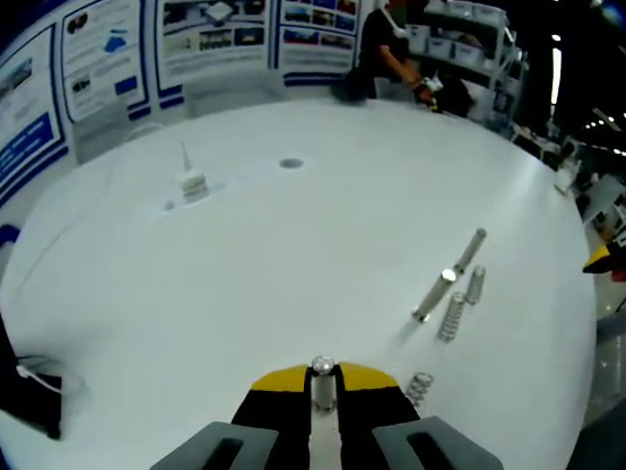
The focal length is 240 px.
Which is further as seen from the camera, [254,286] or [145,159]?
[145,159]

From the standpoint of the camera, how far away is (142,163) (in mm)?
433

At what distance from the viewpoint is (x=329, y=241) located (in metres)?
0.259

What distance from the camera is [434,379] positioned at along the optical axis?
0.480 ft

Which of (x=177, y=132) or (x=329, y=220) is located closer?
(x=329, y=220)

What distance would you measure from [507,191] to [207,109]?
98.4cm

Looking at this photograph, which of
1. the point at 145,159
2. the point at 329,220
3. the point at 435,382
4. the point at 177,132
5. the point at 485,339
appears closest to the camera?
the point at 435,382

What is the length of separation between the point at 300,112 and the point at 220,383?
78.7cm

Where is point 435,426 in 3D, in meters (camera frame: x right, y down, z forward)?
(0.035, 0.054, 0.045)

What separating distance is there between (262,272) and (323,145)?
35.4 centimetres

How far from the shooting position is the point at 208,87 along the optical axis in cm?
70.4

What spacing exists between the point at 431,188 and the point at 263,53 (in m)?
1.987

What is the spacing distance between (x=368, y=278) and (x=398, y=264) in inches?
1.58

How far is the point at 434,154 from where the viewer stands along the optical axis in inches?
20.58

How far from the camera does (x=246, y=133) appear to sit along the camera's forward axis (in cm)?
53.6

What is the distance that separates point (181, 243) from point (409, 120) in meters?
0.911

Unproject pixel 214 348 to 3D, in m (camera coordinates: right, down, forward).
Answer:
(-0.078, 0.087, 0.161)

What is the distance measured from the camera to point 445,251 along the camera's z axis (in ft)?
0.846

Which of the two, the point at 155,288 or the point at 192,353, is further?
the point at 155,288

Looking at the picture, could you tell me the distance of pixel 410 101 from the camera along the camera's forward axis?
4.398ft

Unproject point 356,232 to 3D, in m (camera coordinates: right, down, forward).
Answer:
(0.050, -0.004, 0.273)

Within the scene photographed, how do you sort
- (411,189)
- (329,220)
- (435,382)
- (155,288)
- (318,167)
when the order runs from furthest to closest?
(318,167) > (411,189) > (329,220) > (155,288) > (435,382)

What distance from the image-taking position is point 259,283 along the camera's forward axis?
21.3cm
